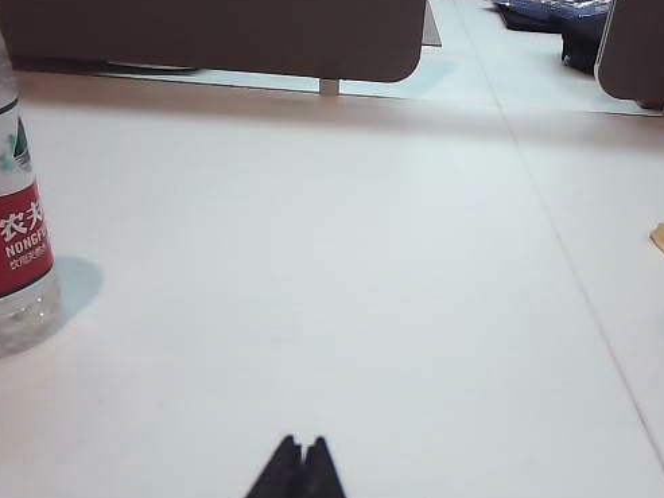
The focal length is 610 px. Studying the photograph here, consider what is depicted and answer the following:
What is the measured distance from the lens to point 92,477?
0.888 ft

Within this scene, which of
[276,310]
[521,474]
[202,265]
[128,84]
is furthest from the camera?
[128,84]

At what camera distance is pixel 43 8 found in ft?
2.244

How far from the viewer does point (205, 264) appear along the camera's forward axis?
0.408 m

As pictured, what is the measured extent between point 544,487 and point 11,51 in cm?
72.2

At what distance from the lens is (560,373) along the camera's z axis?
1.087ft

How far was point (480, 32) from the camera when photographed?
1.022 m

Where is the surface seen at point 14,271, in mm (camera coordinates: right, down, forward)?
(-156, 11, 312)

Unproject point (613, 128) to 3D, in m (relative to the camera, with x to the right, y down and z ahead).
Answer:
(0.311, -0.133, 0.659)

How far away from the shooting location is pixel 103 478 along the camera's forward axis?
270 mm

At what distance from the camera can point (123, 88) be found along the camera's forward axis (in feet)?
2.267

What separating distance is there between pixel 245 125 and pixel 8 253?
343 mm

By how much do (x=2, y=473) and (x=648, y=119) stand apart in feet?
2.286

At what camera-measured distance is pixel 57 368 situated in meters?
0.325

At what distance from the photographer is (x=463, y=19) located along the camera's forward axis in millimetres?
1101

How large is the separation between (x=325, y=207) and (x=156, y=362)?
0.195 meters

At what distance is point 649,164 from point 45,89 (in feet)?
2.065

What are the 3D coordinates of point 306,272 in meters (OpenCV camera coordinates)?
(-0.017, 0.015, 0.403)

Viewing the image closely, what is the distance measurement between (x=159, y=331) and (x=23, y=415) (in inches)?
3.05

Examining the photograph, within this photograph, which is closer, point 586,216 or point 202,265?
point 202,265

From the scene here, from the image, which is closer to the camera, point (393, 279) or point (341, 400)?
point (341, 400)

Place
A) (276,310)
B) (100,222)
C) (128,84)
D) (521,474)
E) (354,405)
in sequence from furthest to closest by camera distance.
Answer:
(128,84) → (100,222) → (276,310) → (354,405) → (521,474)

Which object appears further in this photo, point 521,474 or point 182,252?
point 182,252
